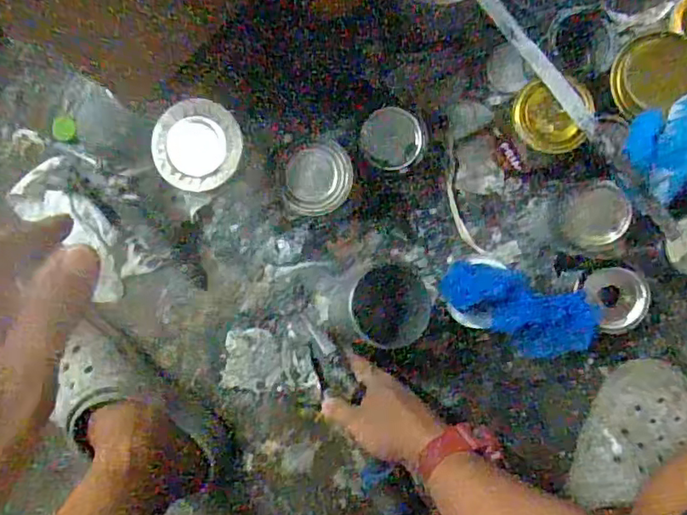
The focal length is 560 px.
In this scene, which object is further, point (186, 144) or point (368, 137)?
point (368, 137)

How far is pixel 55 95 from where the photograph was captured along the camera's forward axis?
2.299 feet

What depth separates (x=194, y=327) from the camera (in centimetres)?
67.4

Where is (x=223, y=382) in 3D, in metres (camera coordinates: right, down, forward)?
(-0.141, 0.146, 0.668)

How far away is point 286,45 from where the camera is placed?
0.642 metres

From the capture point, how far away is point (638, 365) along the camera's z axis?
0.572 m

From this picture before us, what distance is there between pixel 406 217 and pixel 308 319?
6.70 inches

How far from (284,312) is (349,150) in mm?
208

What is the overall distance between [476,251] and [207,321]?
1.073 feet

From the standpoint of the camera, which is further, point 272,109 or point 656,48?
point 272,109

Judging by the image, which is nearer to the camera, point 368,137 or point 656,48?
point 656,48

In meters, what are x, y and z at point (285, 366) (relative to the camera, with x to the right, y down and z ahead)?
(-0.069, 0.130, 0.670)

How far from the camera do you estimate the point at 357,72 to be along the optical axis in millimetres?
640

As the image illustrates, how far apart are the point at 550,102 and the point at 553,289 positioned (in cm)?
21.9

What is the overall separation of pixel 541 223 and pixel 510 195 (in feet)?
0.154

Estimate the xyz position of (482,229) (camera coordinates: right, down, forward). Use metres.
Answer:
(0.160, -0.032, 0.632)

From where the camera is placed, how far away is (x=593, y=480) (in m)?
0.573

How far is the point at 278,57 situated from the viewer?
645 millimetres

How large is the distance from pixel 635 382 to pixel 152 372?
535 mm

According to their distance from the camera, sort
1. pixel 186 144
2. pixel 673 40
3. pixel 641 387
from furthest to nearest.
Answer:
pixel 641 387 → pixel 673 40 → pixel 186 144

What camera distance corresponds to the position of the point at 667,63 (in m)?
0.510

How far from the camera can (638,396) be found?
1.875 ft

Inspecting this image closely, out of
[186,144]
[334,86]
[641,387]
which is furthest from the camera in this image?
[334,86]
